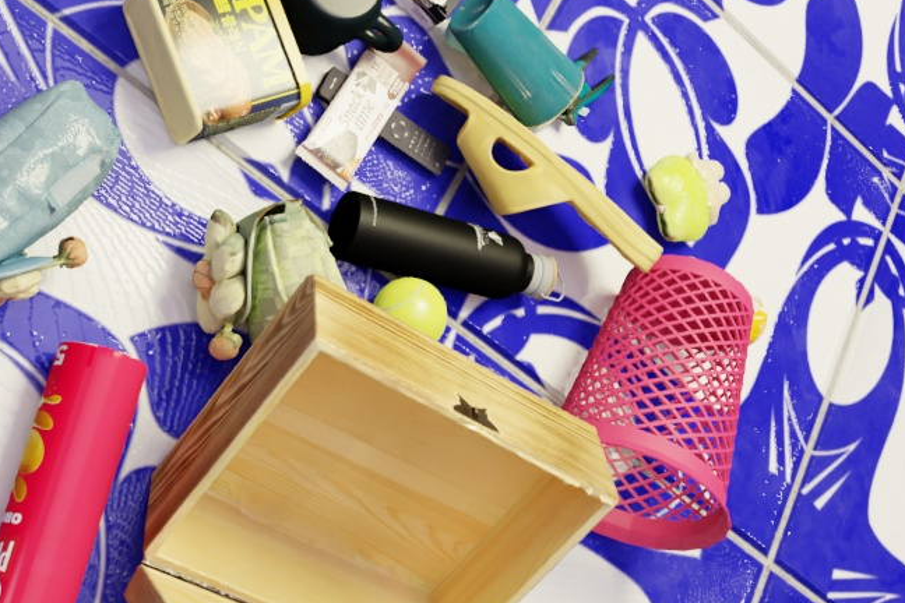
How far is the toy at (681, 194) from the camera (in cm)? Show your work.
Opposite edges: (692, 153), (692, 245)
Actual span across the line of sight ≈ 9.4 cm
Span in pixels = 245 - 153 = 92 px
Focal length ≈ 1280 px
Depth = focal length × actual span / span in pixels = 1280 × 9.4 / 92 = 130.8 cm
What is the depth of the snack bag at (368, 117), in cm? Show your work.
Opposite edges: (407, 45), (319, 172)
Actual span across the line of sight ≈ 13.6 cm
Span in pixels = √((407 - 319)² + (172 - 45)²) = 155 px
Depth = focal length × actual span / span in pixels = 1280 × 13.6 / 155 = 112.3 cm
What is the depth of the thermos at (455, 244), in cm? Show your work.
Opposite edges: (329, 221), (555, 283)
Actual span across the line of sight ≈ 20.9 cm
Span in pixels = √((555 - 329)² + (283 - 221)²) = 234 px
Depth = focal length × actual span / span in pixels = 1280 × 20.9 / 234 = 114.3 cm
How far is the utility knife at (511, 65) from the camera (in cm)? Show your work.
Opposite edges: (446, 25), (586, 107)
Actual span across the line of sight ≈ 15.8 cm
Span in pixels = √((586 - 446)² + (107 - 25)²) = 162 px
Depth = focal length × actual span / span in pixels = 1280 × 15.8 / 162 = 124.8 cm
